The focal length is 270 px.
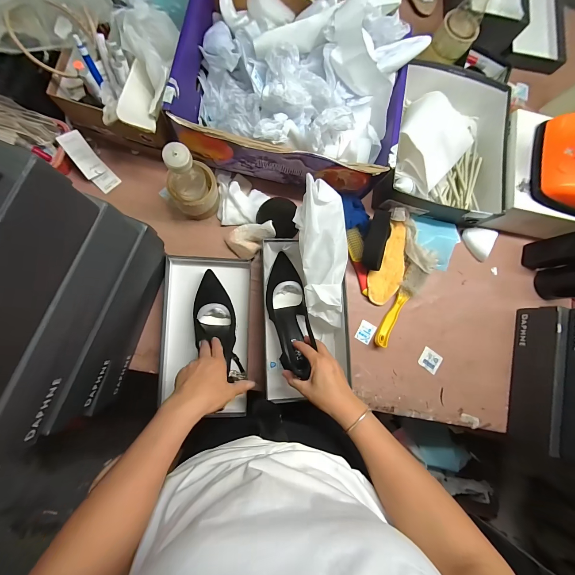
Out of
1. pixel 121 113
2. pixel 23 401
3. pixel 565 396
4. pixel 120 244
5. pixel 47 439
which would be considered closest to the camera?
pixel 23 401

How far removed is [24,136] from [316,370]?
0.674 metres

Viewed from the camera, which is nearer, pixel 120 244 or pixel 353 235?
pixel 120 244

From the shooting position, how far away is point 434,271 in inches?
25.17

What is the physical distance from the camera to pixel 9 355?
0.266m

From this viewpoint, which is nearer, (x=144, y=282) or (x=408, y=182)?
(x=144, y=282)

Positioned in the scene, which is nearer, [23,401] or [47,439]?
[23,401]

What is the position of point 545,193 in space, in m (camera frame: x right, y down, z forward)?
(0.517, -0.188, 0.547)

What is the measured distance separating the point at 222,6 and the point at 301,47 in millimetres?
167

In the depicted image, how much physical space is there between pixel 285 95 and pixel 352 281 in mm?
375

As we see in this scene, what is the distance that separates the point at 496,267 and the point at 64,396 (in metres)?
0.869

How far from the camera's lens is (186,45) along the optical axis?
0.474 m

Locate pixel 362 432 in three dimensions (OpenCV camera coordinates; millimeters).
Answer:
(105, 204, 384)

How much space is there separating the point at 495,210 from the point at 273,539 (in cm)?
69.1

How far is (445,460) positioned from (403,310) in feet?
1.994

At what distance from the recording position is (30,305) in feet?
0.941

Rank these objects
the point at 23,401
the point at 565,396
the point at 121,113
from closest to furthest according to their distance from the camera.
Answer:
the point at 23,401 < the point at 121,113 < the point at 565,396

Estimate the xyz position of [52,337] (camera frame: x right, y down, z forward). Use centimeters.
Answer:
(-24.8, 5.3, 28.9)

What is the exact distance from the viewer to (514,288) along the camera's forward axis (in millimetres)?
665

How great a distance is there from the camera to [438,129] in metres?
0.580

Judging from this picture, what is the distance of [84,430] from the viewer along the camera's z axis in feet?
4.085

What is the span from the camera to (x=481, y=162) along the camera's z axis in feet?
2.113

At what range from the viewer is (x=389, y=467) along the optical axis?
350 mm
